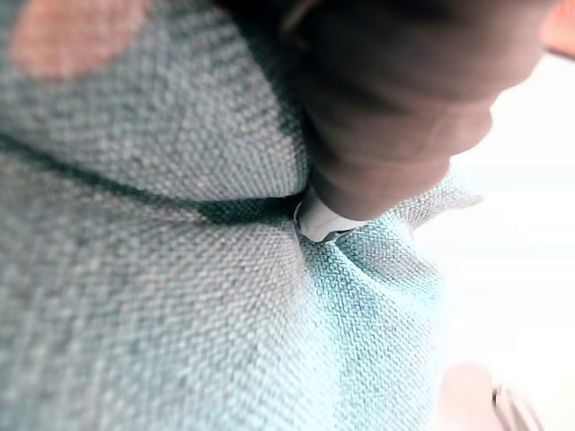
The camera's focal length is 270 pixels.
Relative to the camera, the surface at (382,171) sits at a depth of 6.9 centimetres.
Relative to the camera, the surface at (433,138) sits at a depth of 6.2 centimetres.
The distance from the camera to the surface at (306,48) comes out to 6.2 centimetres.
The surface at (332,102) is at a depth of 6.2 centimetres.
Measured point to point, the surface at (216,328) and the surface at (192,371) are 1.0 centimetres apart.
